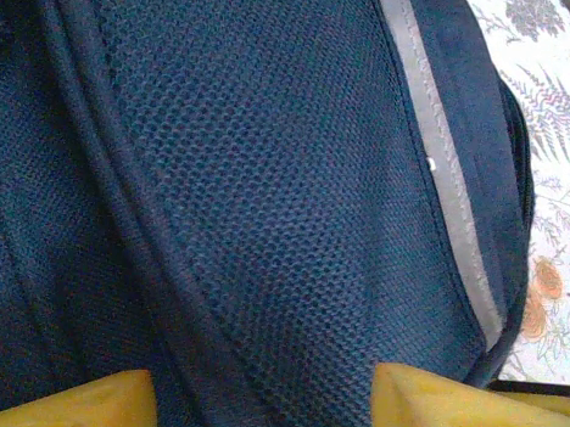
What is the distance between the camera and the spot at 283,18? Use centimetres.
About 11.0 centimetres.
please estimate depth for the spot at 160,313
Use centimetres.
About 9.2 centimetres.
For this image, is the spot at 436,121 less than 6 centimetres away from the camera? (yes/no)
No.
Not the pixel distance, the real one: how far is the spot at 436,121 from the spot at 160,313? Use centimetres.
About 9.3 centimetres.
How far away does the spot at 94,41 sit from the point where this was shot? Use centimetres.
About 8.3 centimetres.
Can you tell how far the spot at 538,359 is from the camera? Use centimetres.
About 29.3 centimetres.
